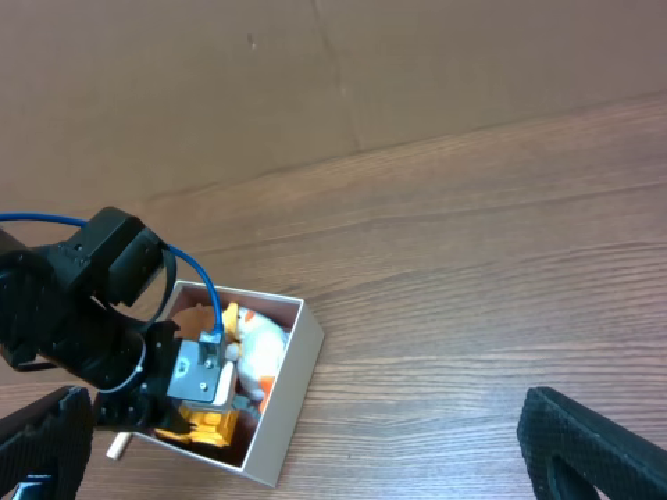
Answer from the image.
Farther one, the surface at (582, 106) or the surface at (280, 309)?
A) the surface at (582, 106) B) the surface at (280, 309)

A)

At what distance from the camera does the surface at (174, 217) appear?
A) 557 mm B) 814 mm

B)

For this image, determine the depth of the surface at (227, 256).
A) 718 mm B) 361 mm

A)

Of the surface at (25, 310) and the surface at (381, 163), which one is farther from the camera?
A) the surface at (381, 163) B) the surface at (25, 310)

A)

